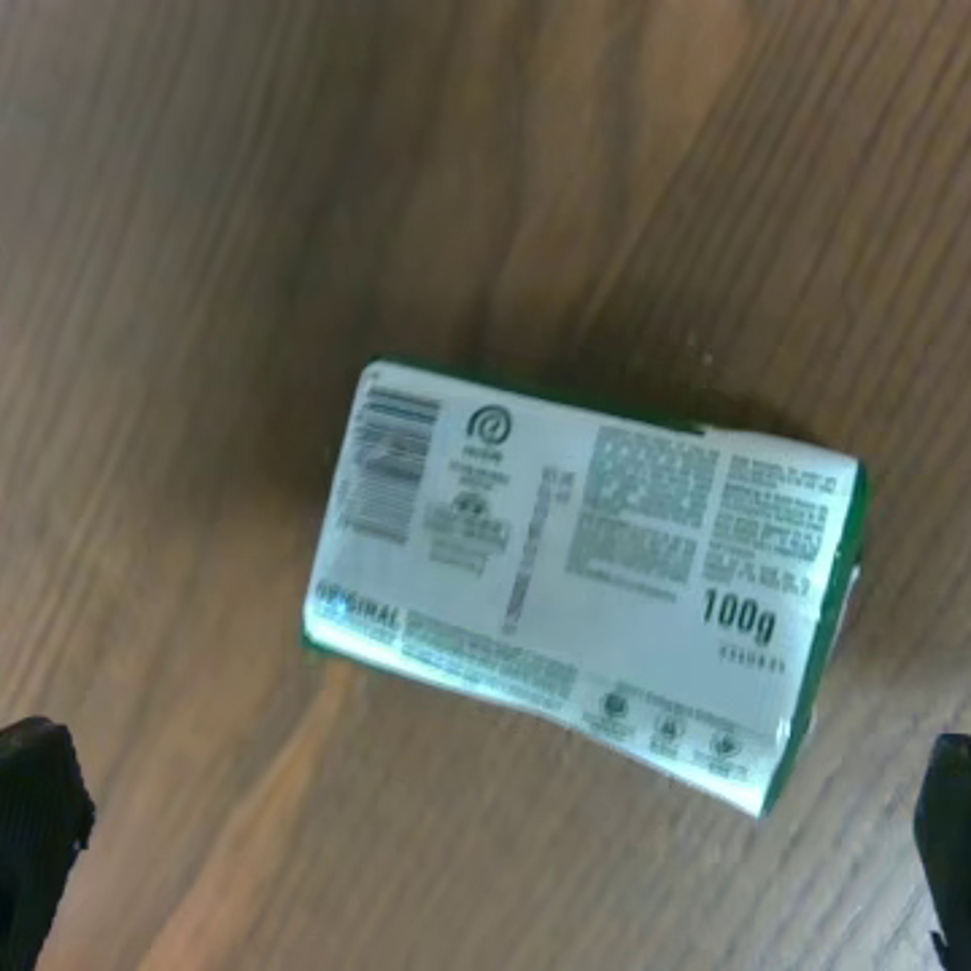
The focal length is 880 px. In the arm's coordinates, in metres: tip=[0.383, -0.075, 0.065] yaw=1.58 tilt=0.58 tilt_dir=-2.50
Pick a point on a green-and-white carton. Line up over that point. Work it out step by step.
Green-and-white carton: pixel (589, 562)
Spot straight below the gripper: (594, 712)
Gap right in the image ≈ -0.001 m
Gap up in the image ≈ 0.024 m
Image right, in the arm's axes = (cos(yaw), sin(yaw)) = (cos(1.58), sin(1.58)) = (-0.009, 1.000)
Image up, in the arm's axes = (-sin(yaw), cos(yaw)) = (-1.000, -0.009)
Move = gap right × image right + gap up × image up = -0.001 × (-0.009, 1.000) + 0.024 × (-1.000, -0.009) = (-0.024, -0.001) m
Target = tip + move = (0.383, -0.075) + (-0.024, -0.001) = (0.359, -0.076) m
Length of the move = √((-0.024)² + (-0.001)²) = 0.024 m
Lined up before the move (within 0.02 m)? 0.024 ≥ 0.02, so no
